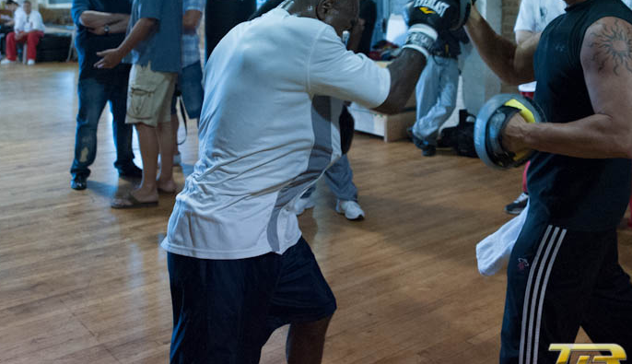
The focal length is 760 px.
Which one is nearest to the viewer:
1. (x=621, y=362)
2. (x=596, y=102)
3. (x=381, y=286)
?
(x=596, y=102)

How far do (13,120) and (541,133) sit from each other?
6.83 meters

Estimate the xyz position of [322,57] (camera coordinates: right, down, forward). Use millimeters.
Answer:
(16, -285, 1740)

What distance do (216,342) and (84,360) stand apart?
1.13m

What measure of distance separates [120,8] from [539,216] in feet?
11.9

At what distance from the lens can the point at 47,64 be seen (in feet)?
44.7

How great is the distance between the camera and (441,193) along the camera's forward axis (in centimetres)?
508

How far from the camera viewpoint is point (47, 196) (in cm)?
483

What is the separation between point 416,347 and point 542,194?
1.06 metres

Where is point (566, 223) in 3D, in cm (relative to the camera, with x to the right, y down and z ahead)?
(62, 10, 194)

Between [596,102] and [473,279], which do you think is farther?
[473,279]

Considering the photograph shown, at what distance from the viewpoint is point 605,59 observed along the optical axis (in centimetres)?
180

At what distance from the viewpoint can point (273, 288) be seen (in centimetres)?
189

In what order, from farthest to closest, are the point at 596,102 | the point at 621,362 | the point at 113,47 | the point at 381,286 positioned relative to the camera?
the point at 113,47 > the point at 381,286 > the point at 621,362 > the point at 596,102

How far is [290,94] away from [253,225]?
1.06 ft

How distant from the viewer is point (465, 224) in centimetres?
441

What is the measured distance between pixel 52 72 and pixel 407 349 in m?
10.9

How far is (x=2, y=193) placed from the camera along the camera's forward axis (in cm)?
490

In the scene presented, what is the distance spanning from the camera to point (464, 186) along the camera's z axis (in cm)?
526

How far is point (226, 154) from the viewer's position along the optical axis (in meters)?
1.81

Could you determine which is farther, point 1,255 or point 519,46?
point 1,255

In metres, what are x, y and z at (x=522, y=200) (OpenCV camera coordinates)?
(1.25, 0.11, 4.69)

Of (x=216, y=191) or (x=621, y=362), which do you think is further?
(x=621, y=362)
